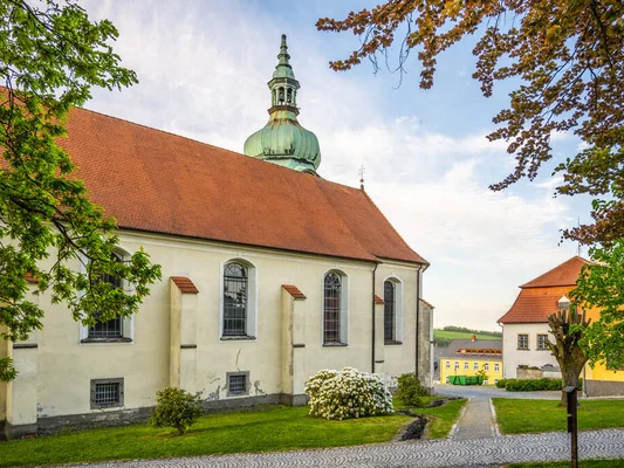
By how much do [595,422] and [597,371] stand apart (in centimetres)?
1481

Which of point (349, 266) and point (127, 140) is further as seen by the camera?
point (349, 266)

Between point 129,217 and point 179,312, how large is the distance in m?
3.04

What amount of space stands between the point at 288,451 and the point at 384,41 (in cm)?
892

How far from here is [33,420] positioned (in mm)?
13383

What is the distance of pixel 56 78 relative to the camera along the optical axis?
679cm

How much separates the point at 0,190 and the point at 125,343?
10554mm

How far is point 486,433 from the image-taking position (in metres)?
13.4

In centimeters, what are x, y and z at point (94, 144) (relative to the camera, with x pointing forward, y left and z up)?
(1733, 656, 270)

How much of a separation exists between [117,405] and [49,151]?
1046 cm

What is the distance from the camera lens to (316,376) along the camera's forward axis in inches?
674

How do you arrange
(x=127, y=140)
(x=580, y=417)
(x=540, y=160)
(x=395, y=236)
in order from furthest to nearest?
(x=395, y=236), (x=127, y=140), (x=580, y=417), (x=540, y=160)

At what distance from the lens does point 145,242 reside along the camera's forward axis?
52.9 ft

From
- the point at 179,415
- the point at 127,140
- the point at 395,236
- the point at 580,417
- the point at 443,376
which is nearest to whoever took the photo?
the point at 179,415

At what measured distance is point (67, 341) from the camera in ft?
47.8

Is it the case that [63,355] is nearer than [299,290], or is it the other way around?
[63,355]

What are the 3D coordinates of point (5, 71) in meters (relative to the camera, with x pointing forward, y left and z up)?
(6.56, 3.50, 1.85)

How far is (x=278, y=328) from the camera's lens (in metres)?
19.6

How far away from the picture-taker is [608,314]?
38.8 ft

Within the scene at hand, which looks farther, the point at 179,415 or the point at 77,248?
the point at 179,415

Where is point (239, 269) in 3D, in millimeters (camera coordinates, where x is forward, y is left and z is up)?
(18908, 2391, -1175)

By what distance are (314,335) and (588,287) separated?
10643 millimetres

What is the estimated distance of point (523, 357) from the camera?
35813 mm
